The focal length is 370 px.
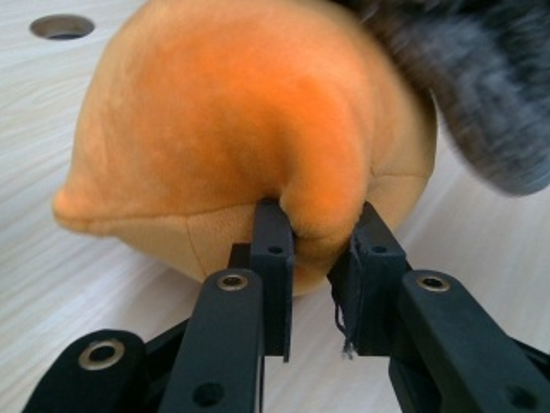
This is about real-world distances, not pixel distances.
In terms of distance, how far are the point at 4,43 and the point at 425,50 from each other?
1.063 ft

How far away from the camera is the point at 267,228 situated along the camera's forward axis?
0.281 feet

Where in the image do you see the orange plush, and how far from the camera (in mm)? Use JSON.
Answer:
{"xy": [241, 121], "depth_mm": 99}

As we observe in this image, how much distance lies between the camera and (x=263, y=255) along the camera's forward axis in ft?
0.249

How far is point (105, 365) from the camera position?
0.179 feet

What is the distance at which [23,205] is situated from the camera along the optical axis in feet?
0.631

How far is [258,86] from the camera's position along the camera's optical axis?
0.097m

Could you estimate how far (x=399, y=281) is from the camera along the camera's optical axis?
77 millimetres

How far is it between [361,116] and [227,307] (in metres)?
0.052

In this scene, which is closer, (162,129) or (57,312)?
(162,129)

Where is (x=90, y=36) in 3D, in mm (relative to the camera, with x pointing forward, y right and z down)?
(312, -155, -142)

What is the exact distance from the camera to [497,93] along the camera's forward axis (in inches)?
4.26

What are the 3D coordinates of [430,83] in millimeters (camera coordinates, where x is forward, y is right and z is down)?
(96, 40, -32)

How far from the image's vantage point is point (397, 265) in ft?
0.250

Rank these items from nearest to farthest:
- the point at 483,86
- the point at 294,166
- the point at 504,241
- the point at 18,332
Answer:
the point at 294,166
the point at 483,86
the point at 18,332
the point at 504,241

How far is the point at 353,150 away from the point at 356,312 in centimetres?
3.5

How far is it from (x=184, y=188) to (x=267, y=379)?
9.6 centimetres

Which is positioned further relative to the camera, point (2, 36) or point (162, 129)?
point (2, 36)
